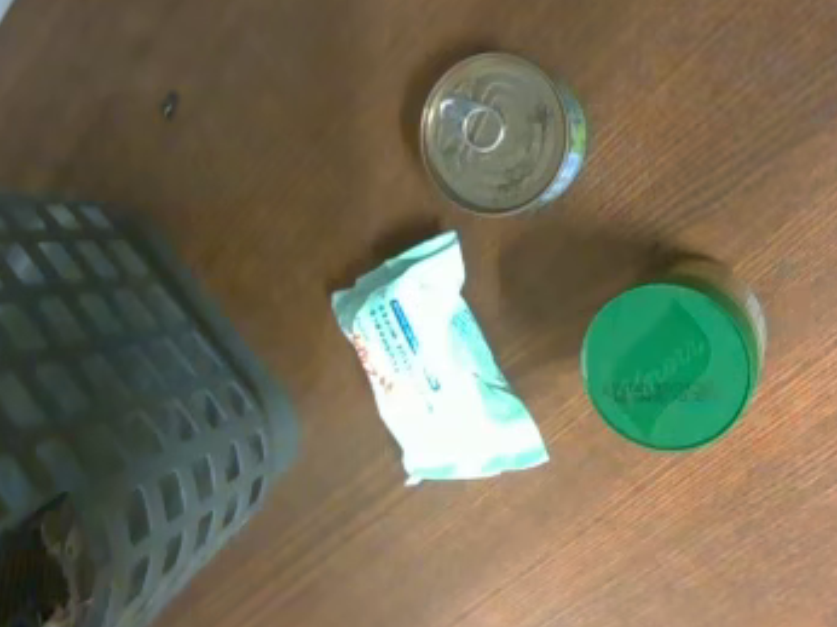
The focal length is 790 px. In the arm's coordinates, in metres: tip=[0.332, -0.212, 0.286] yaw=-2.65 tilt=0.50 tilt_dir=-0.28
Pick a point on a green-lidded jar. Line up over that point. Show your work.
Green-lidded jar: at (676, 335)
Where the gripper would land: (707, 291)
Offset right in the image ≈ -0.011 m
Offset up in the image ≈ -0.017 m
Image right, in the arm's axes = (cos(yaw), sin(yaw)) = (cos(-2.65), sin(-2.65)) = (-0.882, -0.472)
Image up, in the arm's axes = (-sin(yaw), cos(yaw)) = (0.472, -0.882)
Move = offset right × image right + offset up × image up = -0.011 × (-0.882, -0.472) + (-0.017) × (0.472, -0.882) = (0.002, 0.020) m
Goal = tip + move = (0.332, -0.212) + (0.002, 0.020) = (0.334, -0.192) m
Distance to move = √(0.002² + 0.020²) = 0.02010 m
Lined up already (within 0.02 m)? 0.02010 ≥ 0.02, so no
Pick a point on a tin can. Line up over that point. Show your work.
Tin can: at (504, 119)
Where the gripper would land: (707, 291)
Offset right in the image ≈ -0.099 m
Offset up in the image ≈ 0.069 m
Image right, in the arm's axes = (cos(yaw), sin(yaw)) = (cos(-2.65), sin(-2.65)) = (-0.882, -0.472)
Image up, in the arm's axes = (-sin(yaw), cos(yaw)) = (0.472, -0.882)
Move = offset right × image right + offset up × image up = -0.099 × (-0.882, -0.472) + 0.069 × (0.472, -0.882) = (0.120, -0.014) m
Goal = tip + move = (0.332, -0.212) + (0.120, -0.014) = (0.452, -0.226) m
Distance to move = √(0.120² + (-0.014)²) = 0.121 m
Lined up already (within 0.02 m)? 0.121 ≥ 0.02, so no
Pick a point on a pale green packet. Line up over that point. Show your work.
Pale green packet: at (448, 407)
Where the gripper would land: (707, 291)
Offset right in the image ≈ -0.126 m
Offset up in the image ≈ -0.070 m
Image right, in the arm's axes = (cos(yaw), sin(yaw)) = (cos(-2.65), sin(-2.65)) = (-0.882, -0.472)
Image up, in the arm's axes = (-sin(yaw), cos(yaw)) = (0.472, -0.882)
Move = offset right × image right + offset up × image up = -0.126 × (-0.882, -0.472) + (-0.070) × (0.472, -0.882) = (0.078, 0.121) m
Goal = tip + move = (0.332, -0.212) + (0.078, 0.121) = (0.410, -0.091) m
Distance to move = √(0.078² + 0.121²) = 0.144 m
Lined up already (within 0.02 m)? 0.144 ≥ 0.02, so no
